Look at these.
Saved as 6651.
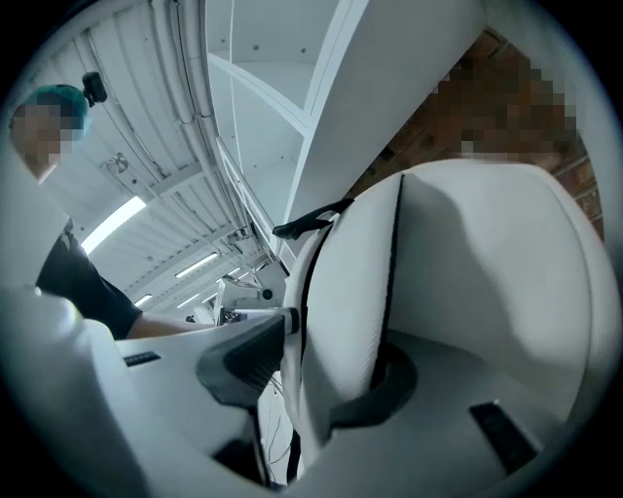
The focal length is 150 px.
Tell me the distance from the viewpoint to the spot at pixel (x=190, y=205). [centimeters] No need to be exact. Approx. 204 cm
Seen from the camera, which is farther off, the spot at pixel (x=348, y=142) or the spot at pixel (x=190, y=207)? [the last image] The spot at pixel (x=190, y=207)
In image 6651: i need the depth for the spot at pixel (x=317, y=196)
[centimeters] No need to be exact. Approx. 36 cm
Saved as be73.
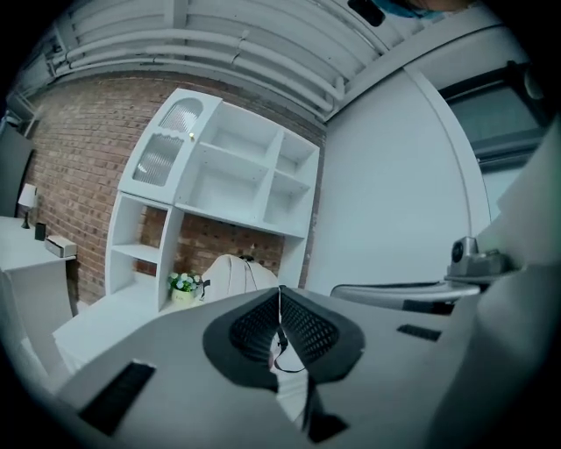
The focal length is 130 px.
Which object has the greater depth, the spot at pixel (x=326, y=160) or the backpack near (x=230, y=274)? The spot at pixel (x=326, y=160)
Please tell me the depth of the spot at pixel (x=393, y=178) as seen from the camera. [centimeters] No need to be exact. Approx. 64 cm
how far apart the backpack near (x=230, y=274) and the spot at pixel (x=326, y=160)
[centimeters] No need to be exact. Approx. 137 cm
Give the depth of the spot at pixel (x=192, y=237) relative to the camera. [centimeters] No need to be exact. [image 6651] Approx. 276 cm
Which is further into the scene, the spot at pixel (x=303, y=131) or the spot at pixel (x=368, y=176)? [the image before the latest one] The spot at pixel (x=368, y=176)
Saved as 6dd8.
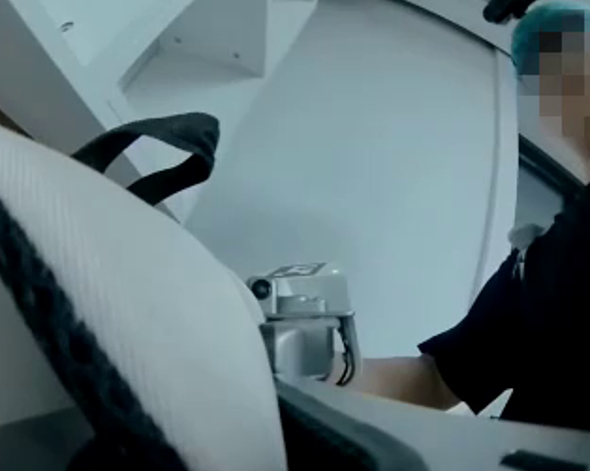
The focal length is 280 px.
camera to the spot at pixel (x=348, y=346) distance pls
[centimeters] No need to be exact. Approx. 22 cm
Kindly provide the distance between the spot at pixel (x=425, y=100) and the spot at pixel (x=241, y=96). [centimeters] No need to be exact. Approx. 84 cm
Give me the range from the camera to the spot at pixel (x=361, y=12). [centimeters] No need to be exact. Approx. 113 cm
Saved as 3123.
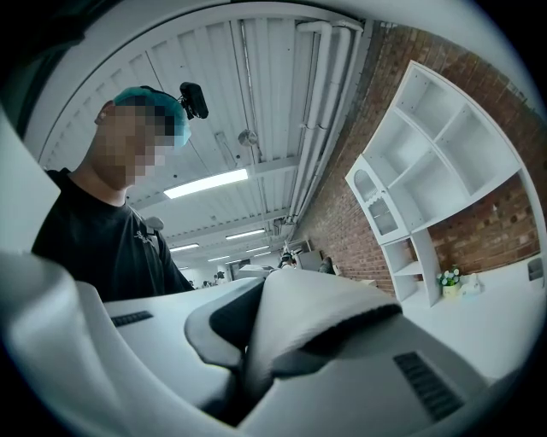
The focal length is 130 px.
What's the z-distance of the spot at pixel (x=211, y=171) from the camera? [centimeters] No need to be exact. Approx. 195 cm
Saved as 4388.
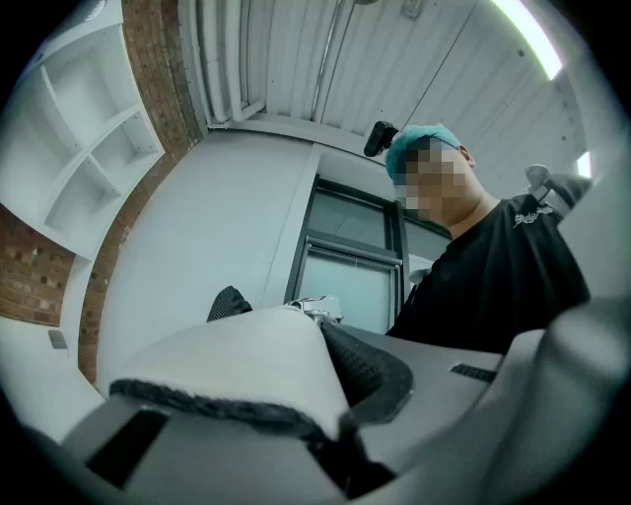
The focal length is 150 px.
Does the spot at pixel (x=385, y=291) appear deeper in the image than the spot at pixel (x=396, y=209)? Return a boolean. False
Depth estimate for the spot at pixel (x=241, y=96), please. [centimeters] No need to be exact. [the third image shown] Approx. 48 cm
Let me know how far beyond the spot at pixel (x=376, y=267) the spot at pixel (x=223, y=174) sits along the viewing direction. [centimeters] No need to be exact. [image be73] Approx. 17 cm
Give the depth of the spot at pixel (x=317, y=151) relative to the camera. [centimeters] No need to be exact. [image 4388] Approx. 120 cm
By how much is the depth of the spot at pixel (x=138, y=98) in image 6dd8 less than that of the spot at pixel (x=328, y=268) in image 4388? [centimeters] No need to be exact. 70 cm
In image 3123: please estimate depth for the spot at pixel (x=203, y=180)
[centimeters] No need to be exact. Approx. 148 cm
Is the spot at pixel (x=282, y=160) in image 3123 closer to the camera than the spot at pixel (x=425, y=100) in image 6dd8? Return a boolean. False
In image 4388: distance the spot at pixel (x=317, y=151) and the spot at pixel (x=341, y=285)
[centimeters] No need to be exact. Approx. 118 cm
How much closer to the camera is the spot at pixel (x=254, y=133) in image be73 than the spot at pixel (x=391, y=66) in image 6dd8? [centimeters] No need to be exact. 22 cm
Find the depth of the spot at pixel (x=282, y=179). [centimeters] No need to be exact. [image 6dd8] Approx. 83 cm
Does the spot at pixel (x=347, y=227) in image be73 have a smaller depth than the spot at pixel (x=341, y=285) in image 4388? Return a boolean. True
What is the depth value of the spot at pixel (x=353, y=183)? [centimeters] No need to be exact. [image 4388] Approx. 152 cm
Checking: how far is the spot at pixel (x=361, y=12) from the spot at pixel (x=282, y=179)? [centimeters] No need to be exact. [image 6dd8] Approx. 99 cm
